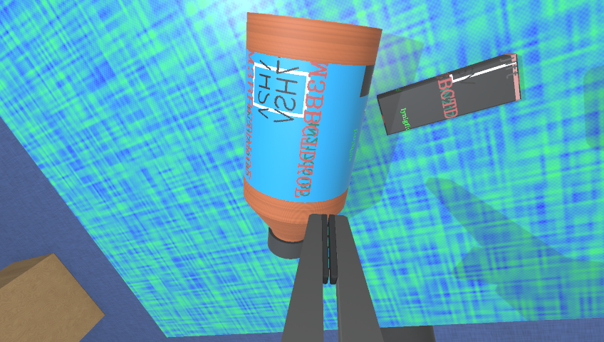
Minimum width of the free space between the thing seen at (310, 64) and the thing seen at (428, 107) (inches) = 0.4
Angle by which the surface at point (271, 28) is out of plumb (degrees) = 68
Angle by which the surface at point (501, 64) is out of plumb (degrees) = 89
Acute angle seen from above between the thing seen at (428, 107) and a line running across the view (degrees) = 21
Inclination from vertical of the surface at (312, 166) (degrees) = 65
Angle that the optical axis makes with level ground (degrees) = 61
